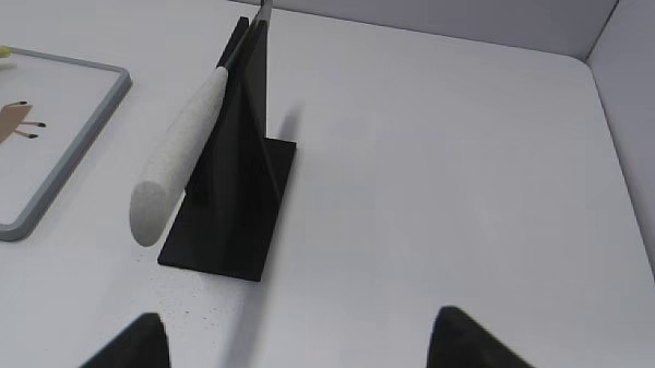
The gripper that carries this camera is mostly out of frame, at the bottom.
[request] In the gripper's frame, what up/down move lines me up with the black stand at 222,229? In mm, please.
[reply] 75 down
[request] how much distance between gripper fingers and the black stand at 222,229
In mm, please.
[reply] 265
